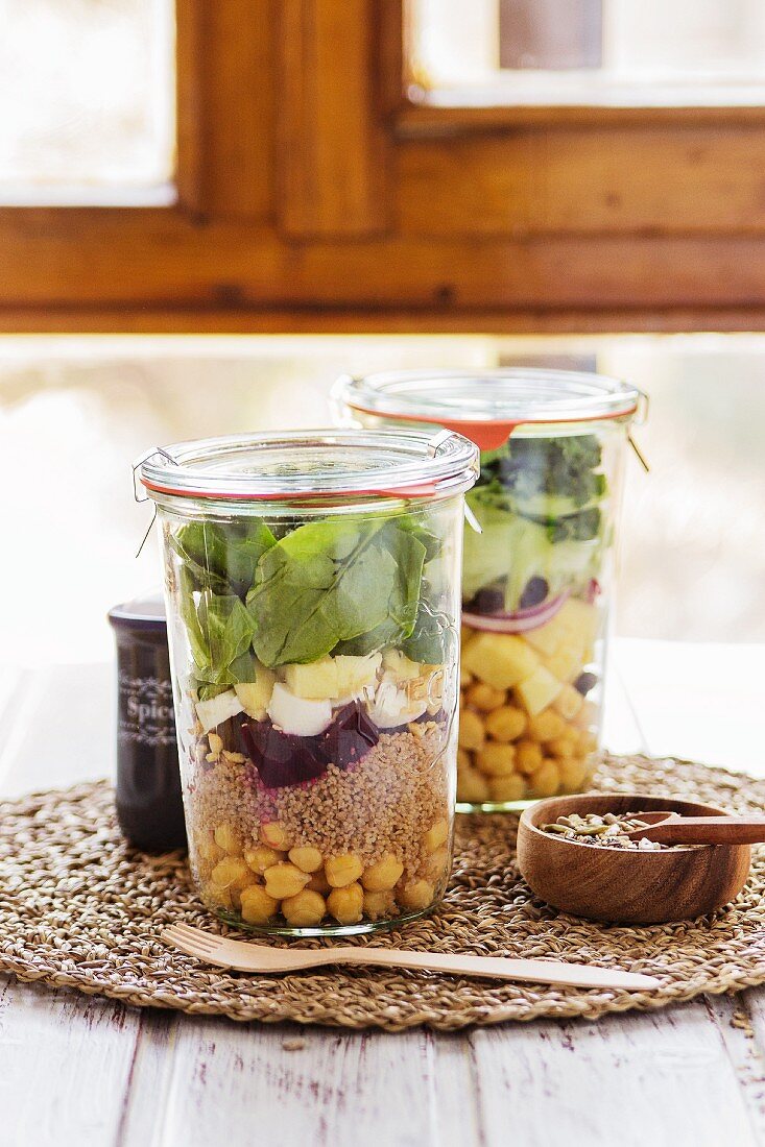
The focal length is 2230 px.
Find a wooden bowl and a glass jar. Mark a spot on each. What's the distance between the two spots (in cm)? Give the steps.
Wooden bowl: at (626, 869), depth ~ 70.6 cm
Glass jar: at (314, 672), depth ~ 68.3 cm
Difference across the image ~ 11.7 cm
Depth difference = 70.6 - 68.3 = 2.3 cm
Total distance = sqrt(difference across the image**2 + depth difference**2) = sqrt(11.7**2 + 2.3**2) = 11.9 cm
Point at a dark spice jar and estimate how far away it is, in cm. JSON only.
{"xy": [146, 729], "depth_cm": 77.7}
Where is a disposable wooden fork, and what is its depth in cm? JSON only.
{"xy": [397, 959], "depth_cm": 68.7}
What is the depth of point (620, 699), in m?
0.96
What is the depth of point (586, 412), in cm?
79.0
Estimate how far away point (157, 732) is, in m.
0.78
